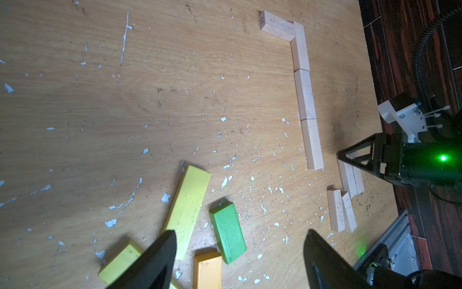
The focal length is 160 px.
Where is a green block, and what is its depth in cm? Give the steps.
Position in the image: (227, 233)
Opposite edges: (215, 235), (241, 228)
Size in the image = √((241 − 215)² + (235 − 228)²) = 27 px
Real size ≈ 3.3 cm
Distance from the camera = focal length × real size ÷ size in the image = 160 × 3.3 ÷ 27 = 19.6 cm
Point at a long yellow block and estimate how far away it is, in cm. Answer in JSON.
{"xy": [187, 210], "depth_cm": 17.6}
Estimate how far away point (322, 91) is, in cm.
36.3
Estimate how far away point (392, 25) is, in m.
0.516
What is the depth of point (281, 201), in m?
0.264
